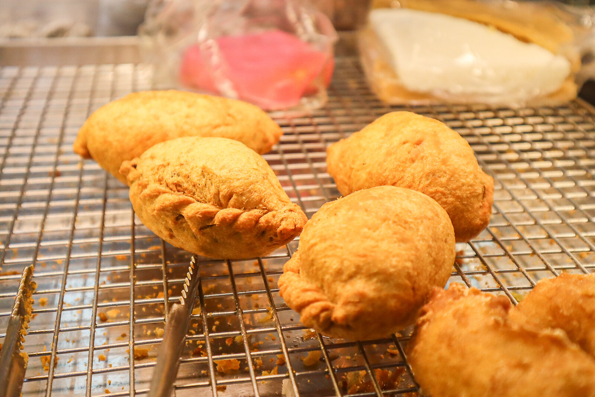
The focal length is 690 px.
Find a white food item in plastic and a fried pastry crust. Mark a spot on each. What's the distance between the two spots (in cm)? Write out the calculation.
White food item in plastic: at (464, 56), depth ≈ 55.8 cm
Fried pastry crust: at (169, 124), depth ≈ 42.8 cm
Difference in the image plane ≈ 22.5 cm
Depth difference = 55.8 - 42.8 = 13.0 cm
Straight-line distance = sqrt(difference in the image plane^2 + depth difference^2) = sqrt(22.5^2 + 13.0^2) = 26.0 cm
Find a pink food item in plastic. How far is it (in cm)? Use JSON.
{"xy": [259, 68], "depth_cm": 55.4}
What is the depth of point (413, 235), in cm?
34.4
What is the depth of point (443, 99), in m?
0.558
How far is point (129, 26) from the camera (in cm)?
67.1
